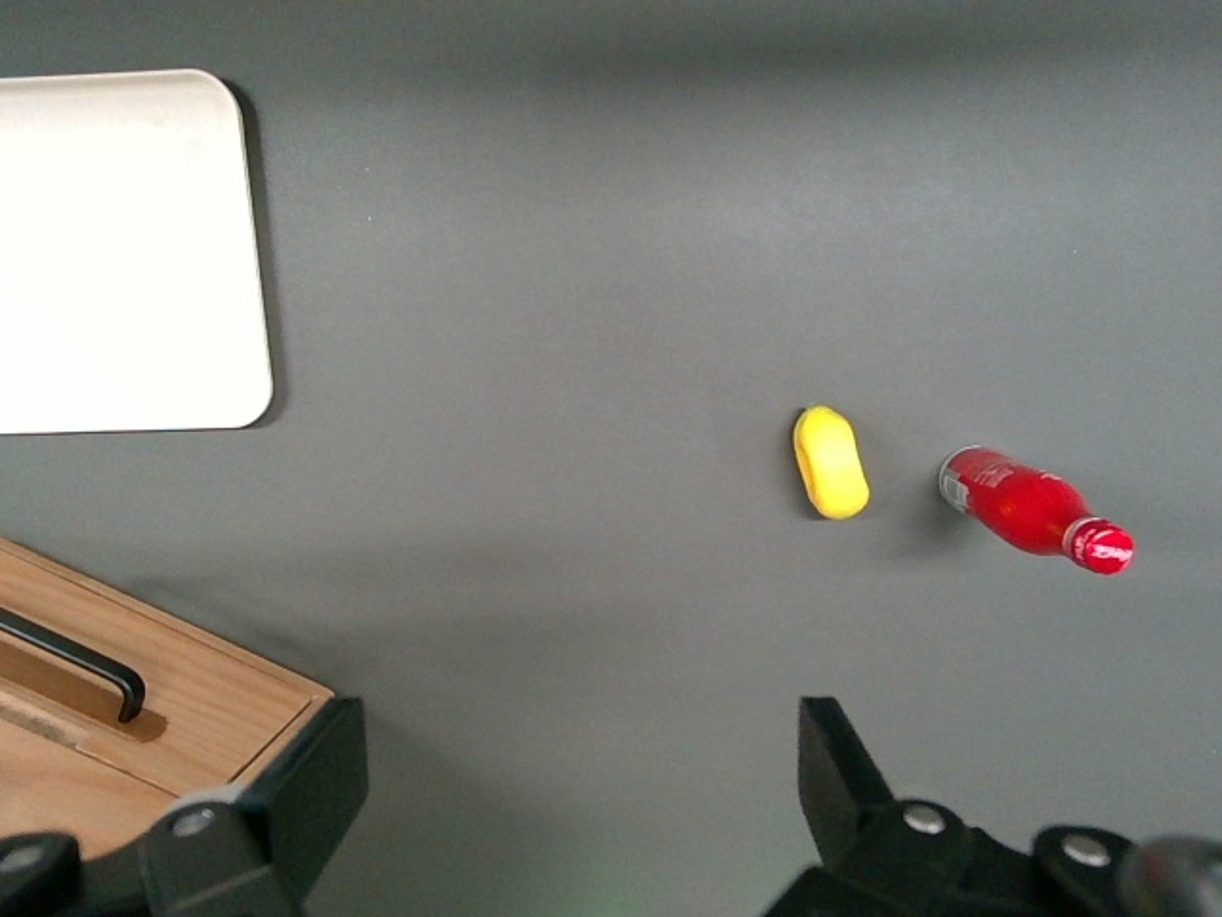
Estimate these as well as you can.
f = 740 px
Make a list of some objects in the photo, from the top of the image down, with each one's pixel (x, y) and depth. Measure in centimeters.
1. white tray: [130, 289], 57.0 cm
2. red bottle: [1033, 511], 44.6 cm
3. wooden drawer cabinet: [214, 711], 55.6 cm

